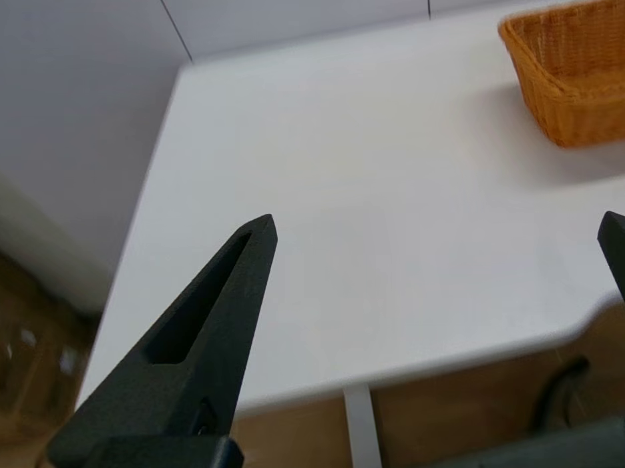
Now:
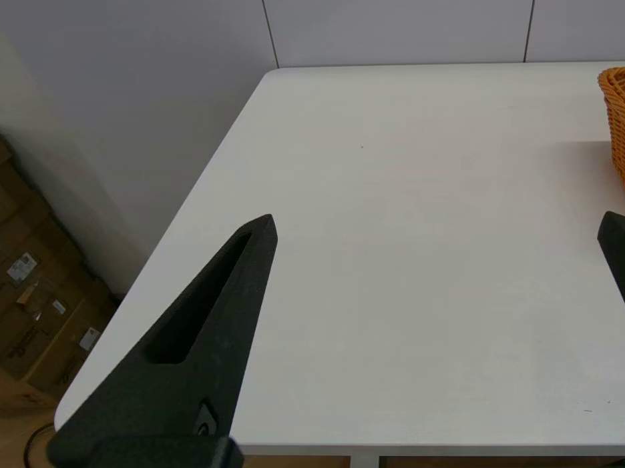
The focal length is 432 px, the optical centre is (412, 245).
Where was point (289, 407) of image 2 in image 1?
[284, 367]
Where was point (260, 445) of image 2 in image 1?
[266, 397]
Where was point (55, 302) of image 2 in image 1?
[22, 333]
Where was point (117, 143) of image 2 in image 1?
[45, 163]
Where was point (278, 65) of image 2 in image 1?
[190, 56]
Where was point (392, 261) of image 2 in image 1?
[345, 229]
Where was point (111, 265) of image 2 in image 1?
[70, 285]
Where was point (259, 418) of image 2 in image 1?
[261, 381]
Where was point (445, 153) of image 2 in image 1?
[373, 119]
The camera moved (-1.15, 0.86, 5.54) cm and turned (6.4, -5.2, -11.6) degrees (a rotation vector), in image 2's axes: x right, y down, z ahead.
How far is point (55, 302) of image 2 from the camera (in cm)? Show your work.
In image 1: (22, 333)
Lens distortion: small
Corrected for the turn = (22, 333) rotated by (-6.4, 5.2, 11.6) degrees = (68, 303)
Disparity in x = 68 - 55 = 13 px
Pixels from centre = 68 - 412 = -344 px
Depth = (focal length · move right - pixels from centre · move ahead) / disparity = (432 · (-1.15) - (-344) · 5.54) / 13 = (-496.8 - (-1905.76)) / 13 = 1408.96 / 13 = 108.4 cm
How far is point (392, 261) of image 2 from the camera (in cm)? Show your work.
In image 1: (345, 229)
Lens distortion: small
Corrected for the turn = (345, 229) rotated by (-6.4, 5.2, 11.6) degrees = (384, 268)
Disparity in x = 384 - 392 = -8 px, too small to triangulate
Depth by eye ≈ 37.9 cm
